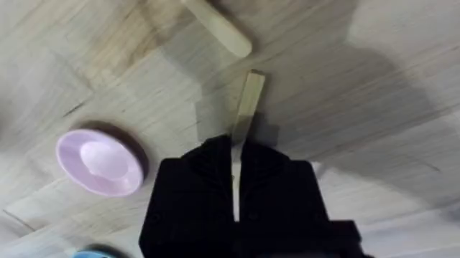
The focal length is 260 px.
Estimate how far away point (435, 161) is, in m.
0.192
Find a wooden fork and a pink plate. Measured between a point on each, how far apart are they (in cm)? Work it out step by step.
Wooden fork: at (248, 104), depth ≈ 19.3 cm
Pink plate: at (101, 161), depth ≈ 23.9 cm
Offset in the image plane ≈ 13.9 cm
Depth offset = 23.9 - 19.3 = 4.6 cm
Total distance = sqrt(offset in the image plane^2 + depth offset^2) = sqrt(13.9^2 + 4.6^2) = 14.6 cm
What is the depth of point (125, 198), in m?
0.271
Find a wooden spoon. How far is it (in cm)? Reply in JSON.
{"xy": [216, 25], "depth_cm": 15.8}
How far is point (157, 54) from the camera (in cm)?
17.8
